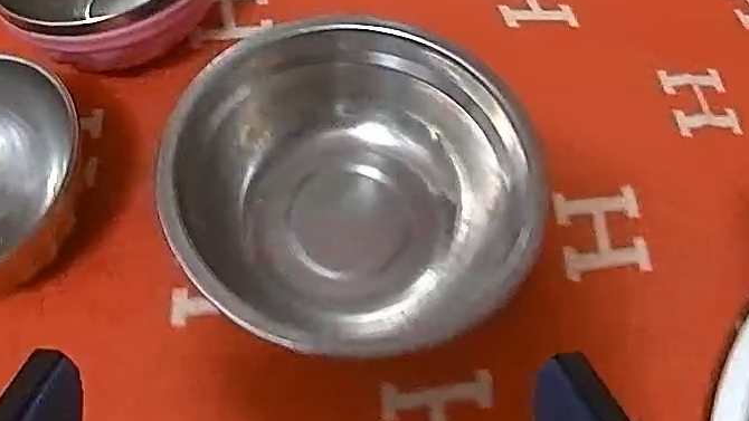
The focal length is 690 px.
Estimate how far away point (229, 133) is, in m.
0.29
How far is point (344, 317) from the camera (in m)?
0.28
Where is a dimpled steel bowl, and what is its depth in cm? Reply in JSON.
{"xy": [350, 182], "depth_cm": 31.4}
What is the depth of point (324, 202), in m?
0.31
